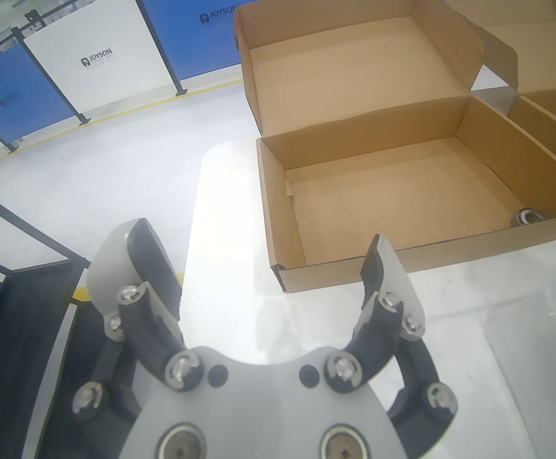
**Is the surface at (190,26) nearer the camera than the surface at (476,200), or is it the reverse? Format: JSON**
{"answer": "surface at (476,200)"}

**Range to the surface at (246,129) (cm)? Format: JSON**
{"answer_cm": 186.9}

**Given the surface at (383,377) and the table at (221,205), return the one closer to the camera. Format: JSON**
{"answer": "surface at (383,377)"}

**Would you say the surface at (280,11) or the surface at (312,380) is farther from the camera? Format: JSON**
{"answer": "surface at (280,11)"}

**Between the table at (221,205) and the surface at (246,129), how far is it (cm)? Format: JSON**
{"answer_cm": 174.9}

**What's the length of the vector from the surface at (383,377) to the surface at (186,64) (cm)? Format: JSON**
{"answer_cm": 322.3}

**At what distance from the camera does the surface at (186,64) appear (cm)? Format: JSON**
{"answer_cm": 238.1}

